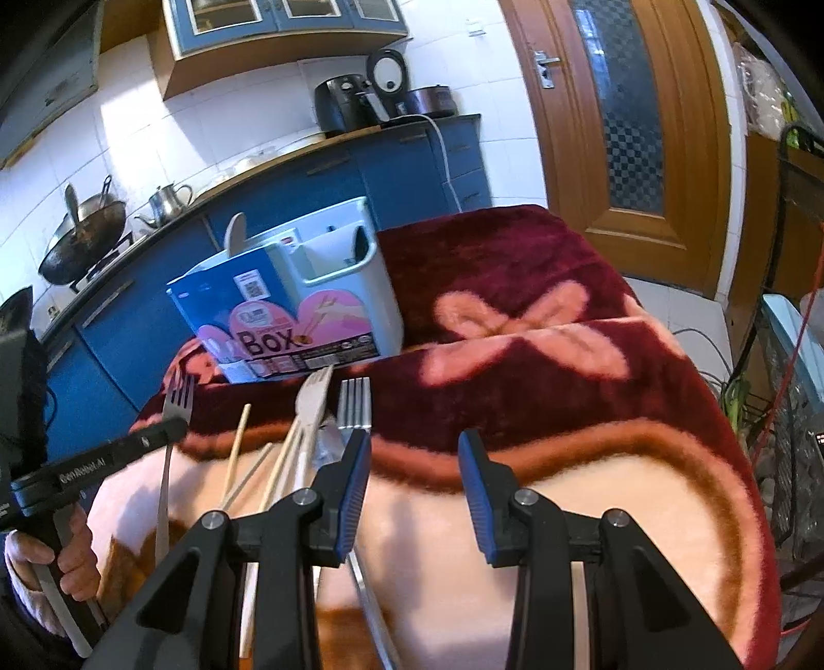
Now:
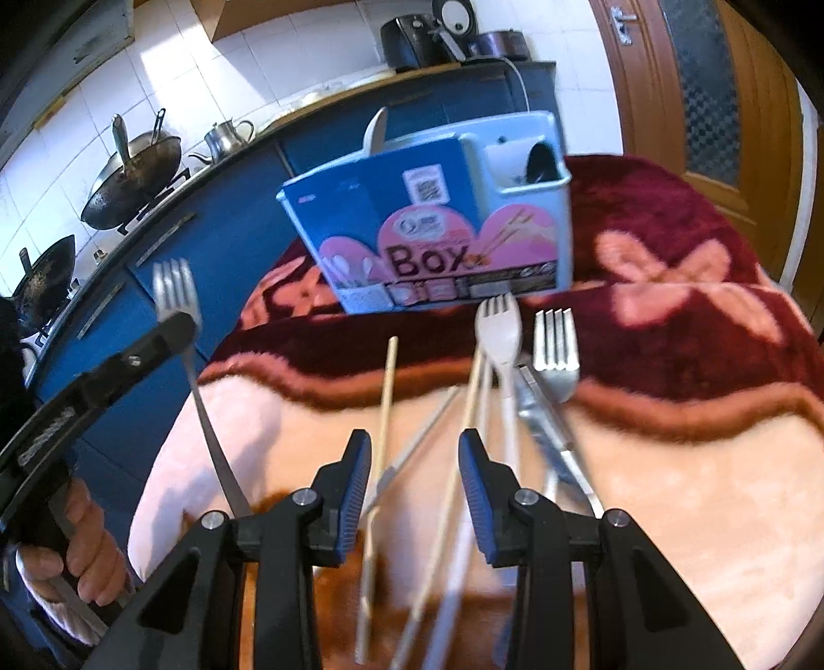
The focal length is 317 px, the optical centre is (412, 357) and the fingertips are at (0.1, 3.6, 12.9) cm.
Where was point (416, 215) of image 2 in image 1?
[249, 308]
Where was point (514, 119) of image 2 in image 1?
[340, 208]
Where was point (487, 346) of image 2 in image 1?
[301, 411]
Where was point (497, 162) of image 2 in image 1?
[327, 248]
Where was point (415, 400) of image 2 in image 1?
[252, 453]
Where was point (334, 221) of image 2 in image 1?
[203, 313]
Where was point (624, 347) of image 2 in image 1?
[417, 406]
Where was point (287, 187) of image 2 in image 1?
[171, 285]
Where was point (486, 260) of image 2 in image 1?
[309, 339]
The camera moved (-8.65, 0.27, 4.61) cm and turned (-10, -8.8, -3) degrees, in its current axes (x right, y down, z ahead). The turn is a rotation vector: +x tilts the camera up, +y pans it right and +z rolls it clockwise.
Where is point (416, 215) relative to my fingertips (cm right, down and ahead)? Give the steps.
Match in image 1: (249, 308)
Lens distortion: too large to triangulate
Depth ≈ 16.9 cm
Right of the camera ≈ 0.2 cm
Down from the camera ≈ -8.2 cm
Offset = (right, down, depth) - fingertips = (0.2, -8.2, 16.9) - (0.1, 3.6, 12.9) = (0.1, -11.8, 4.0) cm
Would the fingertips close on that exact spot? no
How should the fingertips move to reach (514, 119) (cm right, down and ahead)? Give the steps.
Match in image 1: (340, 208)
Lens distortion: too large to triangulate
Depth ≈ 16.2 cm
Right of the camera ≈ 6.9 cm
Down from the camera ≈ -16.2 cm
Offset = (right, down, depth) - fingertips = (6.9, -16.2, 16.2) - (0.1, 3.6, 12.9) = (6.8, -19.8, 3.3) cm
Would the fingertips close on that exact spot? no
